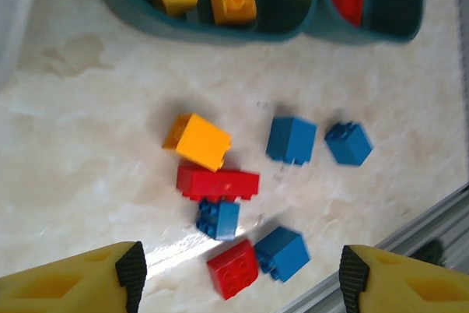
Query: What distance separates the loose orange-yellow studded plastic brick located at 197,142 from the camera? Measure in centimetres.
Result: 23.3
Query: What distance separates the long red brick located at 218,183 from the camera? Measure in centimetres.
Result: 24.4
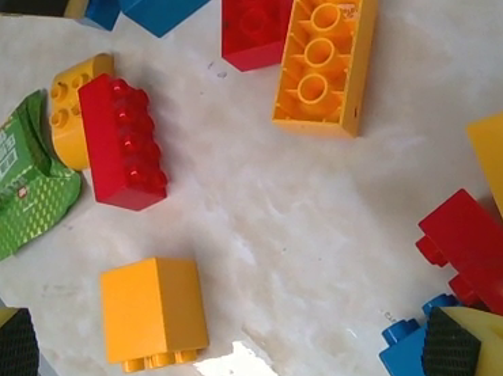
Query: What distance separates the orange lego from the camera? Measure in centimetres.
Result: 21.7
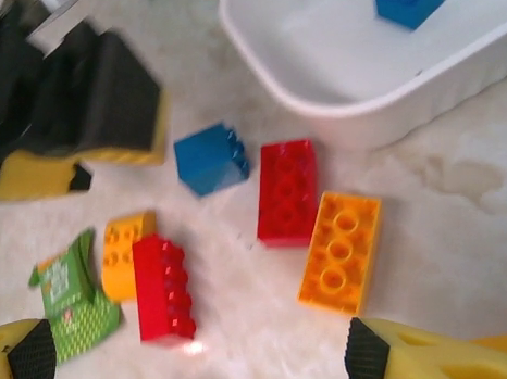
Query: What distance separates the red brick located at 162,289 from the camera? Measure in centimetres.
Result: 25.2
